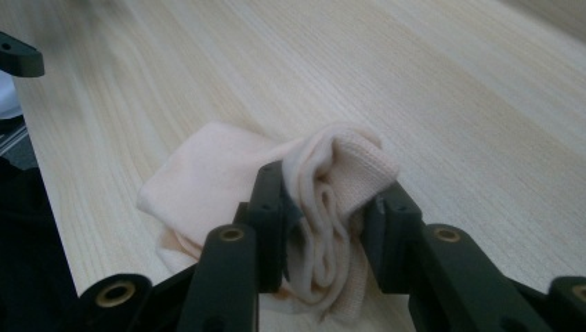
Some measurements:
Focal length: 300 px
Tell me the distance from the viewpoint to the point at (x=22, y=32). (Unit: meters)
0.209
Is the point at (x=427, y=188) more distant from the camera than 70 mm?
yes
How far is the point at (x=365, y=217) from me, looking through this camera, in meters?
0.086
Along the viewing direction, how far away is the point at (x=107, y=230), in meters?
0.140
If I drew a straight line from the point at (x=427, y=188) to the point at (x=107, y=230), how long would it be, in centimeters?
14.2
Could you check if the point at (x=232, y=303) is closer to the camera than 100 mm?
yes
